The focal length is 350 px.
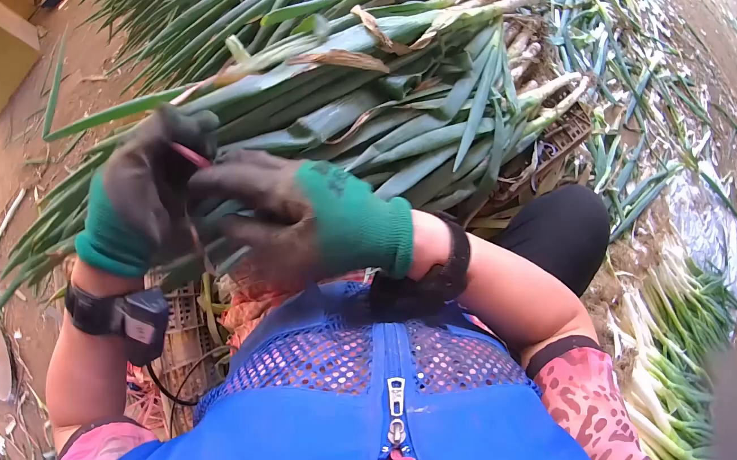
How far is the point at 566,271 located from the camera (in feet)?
1.212

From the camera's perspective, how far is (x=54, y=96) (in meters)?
0.261

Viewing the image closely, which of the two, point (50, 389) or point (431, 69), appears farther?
point (431, 69)

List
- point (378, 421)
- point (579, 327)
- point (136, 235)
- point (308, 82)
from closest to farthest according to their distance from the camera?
point (378, 421), point (136, 235), point (579, 327), point (308, 82)

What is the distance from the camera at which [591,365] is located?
22.4 centimetres

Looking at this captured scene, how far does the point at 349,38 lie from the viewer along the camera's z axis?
35.3cm

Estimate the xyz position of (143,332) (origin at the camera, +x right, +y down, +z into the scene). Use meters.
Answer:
(-0.170, 0.078, 0.217)

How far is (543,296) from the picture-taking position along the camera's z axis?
0.270 m

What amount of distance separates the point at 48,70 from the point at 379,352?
1804mm

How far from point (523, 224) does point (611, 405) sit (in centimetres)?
36.0

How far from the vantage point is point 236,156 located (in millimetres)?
266

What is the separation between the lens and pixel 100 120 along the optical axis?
246 mm

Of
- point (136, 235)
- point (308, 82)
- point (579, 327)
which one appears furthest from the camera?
point (308, 82)

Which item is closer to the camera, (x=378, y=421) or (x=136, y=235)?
(x=378, y=421)

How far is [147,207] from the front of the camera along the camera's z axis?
223 mm

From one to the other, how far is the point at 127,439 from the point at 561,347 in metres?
0.356

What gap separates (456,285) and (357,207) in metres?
0.099

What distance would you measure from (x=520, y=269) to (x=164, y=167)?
1.063 ft

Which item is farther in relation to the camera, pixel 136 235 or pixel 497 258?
pixel 497 258

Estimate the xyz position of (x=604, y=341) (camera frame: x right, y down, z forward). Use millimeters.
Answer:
(574, 244, 657)

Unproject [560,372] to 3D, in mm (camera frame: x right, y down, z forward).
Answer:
(158, 108, 232)

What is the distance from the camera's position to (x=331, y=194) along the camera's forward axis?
23.7cm

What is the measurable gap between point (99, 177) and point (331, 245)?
18.4 cm
